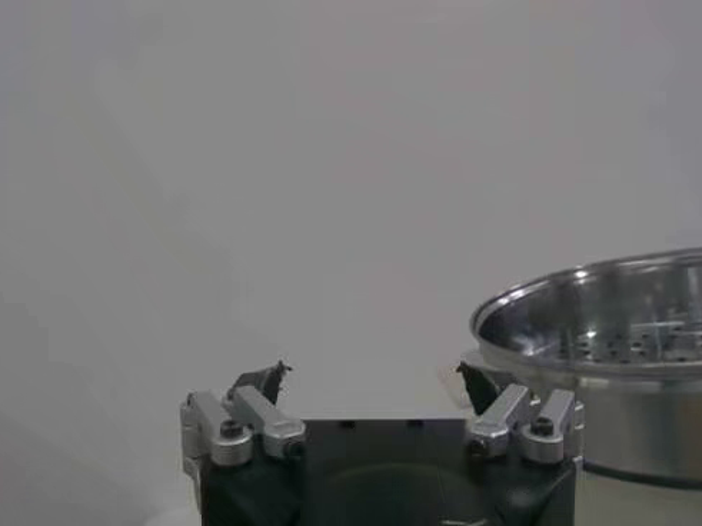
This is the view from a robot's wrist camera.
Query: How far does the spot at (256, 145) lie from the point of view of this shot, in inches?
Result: 23.9 inches
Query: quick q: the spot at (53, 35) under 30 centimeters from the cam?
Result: No
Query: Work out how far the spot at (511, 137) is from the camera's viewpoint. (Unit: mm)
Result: 640 millimeters
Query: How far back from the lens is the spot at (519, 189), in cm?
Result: 65.2 centimeters
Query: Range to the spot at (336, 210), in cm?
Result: 63.0 centimeters
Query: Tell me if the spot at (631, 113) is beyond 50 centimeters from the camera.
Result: Yes
